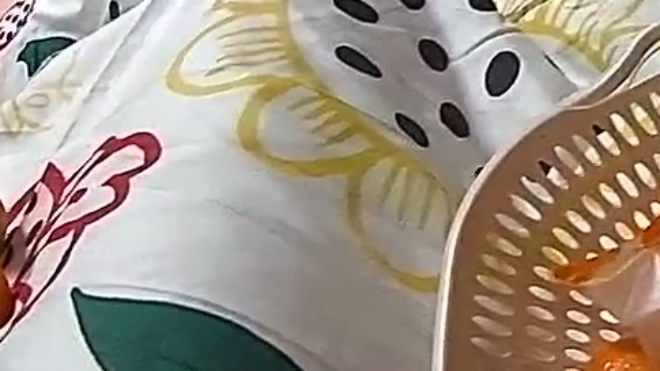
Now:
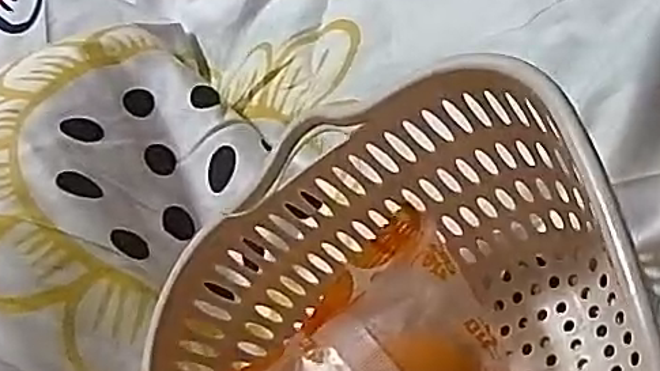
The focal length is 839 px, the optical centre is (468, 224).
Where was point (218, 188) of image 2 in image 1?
[496, 92]
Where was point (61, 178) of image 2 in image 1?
[340, 51]
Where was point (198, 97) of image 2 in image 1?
[475, 0]
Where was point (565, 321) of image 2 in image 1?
out of view
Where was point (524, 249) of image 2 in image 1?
out of view
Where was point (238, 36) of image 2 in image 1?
out of view
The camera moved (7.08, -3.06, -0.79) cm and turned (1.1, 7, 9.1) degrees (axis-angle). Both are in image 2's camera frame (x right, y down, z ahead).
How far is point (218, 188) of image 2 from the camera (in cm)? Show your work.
Match in image 1: (496, 92)
Lens distortion: too large to triangulate
Depth: about 36.1 cm
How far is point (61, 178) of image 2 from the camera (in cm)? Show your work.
Match in image 1: (340, 51)
Lens distortion: too large to triangulate
Depth: about 31.8 cm
